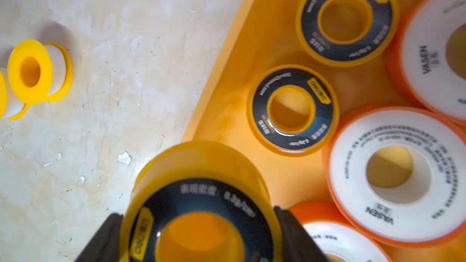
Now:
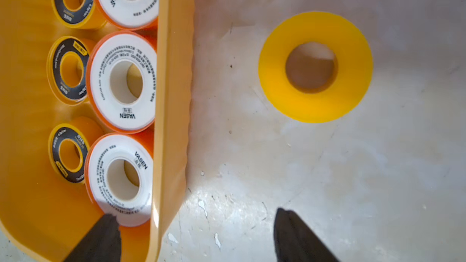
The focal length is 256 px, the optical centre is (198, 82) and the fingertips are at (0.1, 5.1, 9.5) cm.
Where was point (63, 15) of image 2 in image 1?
[310, 39]
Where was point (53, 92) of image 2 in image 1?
[247, 121]
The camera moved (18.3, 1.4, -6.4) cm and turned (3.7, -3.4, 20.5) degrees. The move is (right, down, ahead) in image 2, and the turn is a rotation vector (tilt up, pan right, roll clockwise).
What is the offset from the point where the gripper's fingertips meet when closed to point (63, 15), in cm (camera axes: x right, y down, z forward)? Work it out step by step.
In image 1: (310, 39)
Lens distortion: small
Corrected for the turn = (310, 39) rotated by (-3.7, 3.4, -20.5) degrees = (307, 15)
Disparity in x = 307 - 63 = 244 px
Pixels from centre = 307 - 198 = 109 px
Depth = (focal length * move right - pixels from centre * move ahead) / disparity = (256 * 18.3 - 109 * (-6.4)) / 244 = (4684.8 - (-697.6)) / 244 = 5382.4 / 244 = 22.1 cm
Right of the camera ≈ -11.7 cm
Down from the camera ≈ -5.4 cm
Offset = (right, down, depth) - fingertips = (-11.7, -5.4, 22.1) - (0.1, 5.1, 9.5) = (-11.8, -10.5, 12.6) cm
Would closing now pinch that exact spot? no
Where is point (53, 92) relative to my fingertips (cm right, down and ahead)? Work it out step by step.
In image 1: (247, 121)
Lens distortion: small
Corrected for the turn = (247, 121) rotated by (-3.7, 3.4, -20.5) degrees = (277, 115)
Disparity in x = 277 - 53 = 224 px
Pixels from centre = 277 - 198 = 79 px
Depth = (focal length * move right - pixels from centre * move ahead) / disparity = (256 * 18.3 - 79 * (-6.4)) / 224 = (4684.8 - (-505.6)) / 224 = 5190.4 / 224 = 23.2 cm
Right of the camera = (x - centre x) * depth / focal length = (53 - 198) * 23.2 / 256 = -13.1 cm
Down from the camera = (y - centre y) * depth / focal length = (92 - 82) * 23.2 / 256 = 0.9 cm
Offset = (right, down, depth) - fingertips = (-13.1, 0.9, 23.2) - (0.1, 5.1, 9.5) = (-13.2, -4.2, 13.7) cm
Would closing now pinch that exact spot? no
